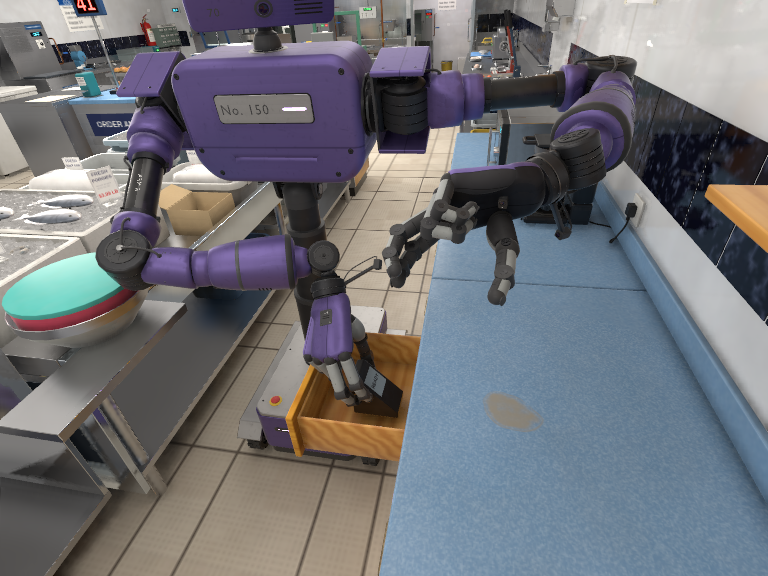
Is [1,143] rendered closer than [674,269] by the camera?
No

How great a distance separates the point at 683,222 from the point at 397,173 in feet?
11.413

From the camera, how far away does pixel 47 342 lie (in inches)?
41.11

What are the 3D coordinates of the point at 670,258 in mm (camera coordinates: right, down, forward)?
(766, -79, 1120)

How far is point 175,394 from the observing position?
1.710 meters

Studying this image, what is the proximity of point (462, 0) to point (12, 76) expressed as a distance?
8375mm

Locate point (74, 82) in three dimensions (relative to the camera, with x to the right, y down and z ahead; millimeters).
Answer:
(-4122, -2737, 5575)

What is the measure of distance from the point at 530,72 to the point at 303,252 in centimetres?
362.4

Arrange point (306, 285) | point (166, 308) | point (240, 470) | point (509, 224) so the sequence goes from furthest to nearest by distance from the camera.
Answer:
point (240, 470) > point (306, 285) > point (166, 308) > point (509, 224)

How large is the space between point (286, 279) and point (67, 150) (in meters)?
4.202

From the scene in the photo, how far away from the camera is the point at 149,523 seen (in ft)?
4.823

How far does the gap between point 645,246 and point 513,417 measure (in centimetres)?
77.1

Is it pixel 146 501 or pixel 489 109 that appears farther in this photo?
pixel 146 501

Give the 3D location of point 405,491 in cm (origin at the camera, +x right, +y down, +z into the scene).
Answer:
(3.9, 36.6, 75.2)

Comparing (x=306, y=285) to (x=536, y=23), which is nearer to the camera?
(x=306, y=285)

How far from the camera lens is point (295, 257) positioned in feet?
3.381

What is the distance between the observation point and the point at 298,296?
151.7 centimetres

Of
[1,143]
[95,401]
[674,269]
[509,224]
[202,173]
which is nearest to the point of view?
[509,224]

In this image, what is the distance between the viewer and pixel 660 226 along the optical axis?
1189 millimetres

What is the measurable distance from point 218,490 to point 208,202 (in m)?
1.232

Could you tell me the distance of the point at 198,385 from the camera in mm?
1744

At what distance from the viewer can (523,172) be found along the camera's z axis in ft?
2.223

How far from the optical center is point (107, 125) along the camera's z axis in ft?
12.762
